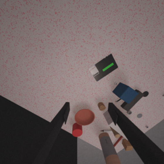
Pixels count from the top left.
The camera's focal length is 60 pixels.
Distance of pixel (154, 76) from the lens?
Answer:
The z-distance from the camera to pixel (154, 76) is 0.235 m.
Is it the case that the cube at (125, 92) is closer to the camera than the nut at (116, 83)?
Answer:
Yep.
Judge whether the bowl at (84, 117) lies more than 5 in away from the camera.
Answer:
Yep.
